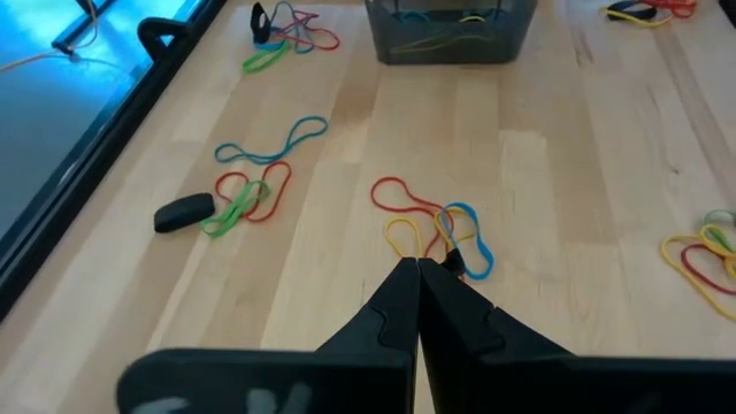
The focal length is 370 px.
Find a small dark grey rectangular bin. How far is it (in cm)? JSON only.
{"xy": [452, 28], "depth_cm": 42.4}
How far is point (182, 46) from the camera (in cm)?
52.5
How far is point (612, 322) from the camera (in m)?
0.275
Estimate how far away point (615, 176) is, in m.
0.347
